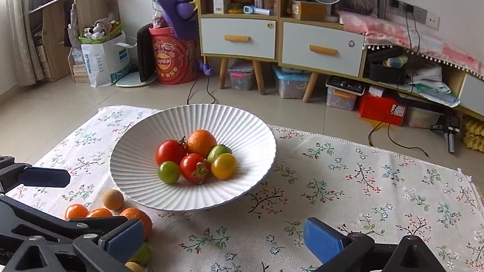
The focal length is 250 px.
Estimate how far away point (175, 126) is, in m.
0.37
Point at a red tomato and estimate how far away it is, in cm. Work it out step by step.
Pixel: (194, 167)
Edges: (183, 157), (205, 179)
Apparent size = √((205 - 183)² + (179 - 157)²) = 31 px
Physical size ≈ 3.6 cm
Distance from the camera = focal length · physical size / apparent size = 250 · 3.6 / 31 = 29.0 cm
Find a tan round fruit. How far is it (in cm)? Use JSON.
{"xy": [113, 199], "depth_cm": 27.3}
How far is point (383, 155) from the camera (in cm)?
33.4
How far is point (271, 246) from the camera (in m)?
0.24
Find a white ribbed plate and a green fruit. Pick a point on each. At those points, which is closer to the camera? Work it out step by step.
White ribbed plate: at (238, 129), depth ≈ 35.0 cm
Green fruit: at (219, 149), depth ≈ 30.0 cm
Compare the depths: 30.0 < 35.0
Answer: green fruit
